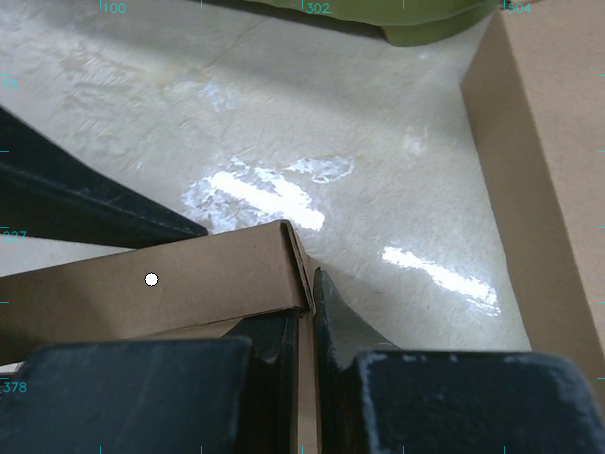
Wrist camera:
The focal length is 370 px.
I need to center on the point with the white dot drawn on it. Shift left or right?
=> left
